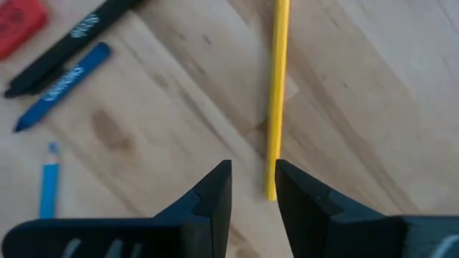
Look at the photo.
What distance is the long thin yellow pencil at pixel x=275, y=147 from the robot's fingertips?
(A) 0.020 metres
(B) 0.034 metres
B
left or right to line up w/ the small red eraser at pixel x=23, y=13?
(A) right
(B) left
B
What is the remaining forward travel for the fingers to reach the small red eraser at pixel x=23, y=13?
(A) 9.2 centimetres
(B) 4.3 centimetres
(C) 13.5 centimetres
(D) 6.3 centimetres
D
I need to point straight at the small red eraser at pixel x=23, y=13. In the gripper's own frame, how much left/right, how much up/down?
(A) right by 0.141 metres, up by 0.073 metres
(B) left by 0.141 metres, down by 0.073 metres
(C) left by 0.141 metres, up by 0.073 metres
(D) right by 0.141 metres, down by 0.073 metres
C
